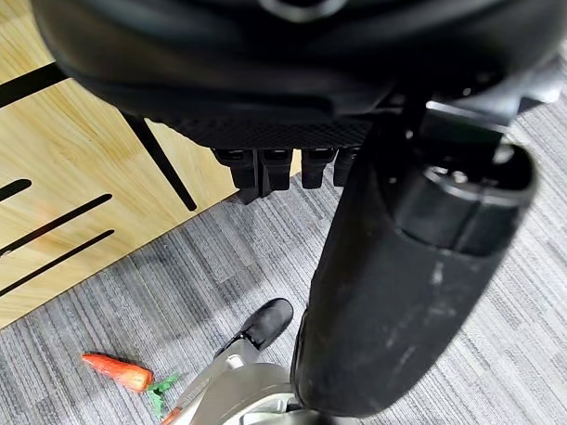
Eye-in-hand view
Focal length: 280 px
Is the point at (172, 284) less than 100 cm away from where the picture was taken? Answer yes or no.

Yes.

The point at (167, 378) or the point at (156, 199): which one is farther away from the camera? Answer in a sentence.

The point at (167, 378) is further away.

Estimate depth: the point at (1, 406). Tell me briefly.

Estimated at 53.5 cm.

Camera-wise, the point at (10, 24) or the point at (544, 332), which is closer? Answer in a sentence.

The point at (10, 24) is closer to the camera.

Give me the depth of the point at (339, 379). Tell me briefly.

7.4 cm or so.

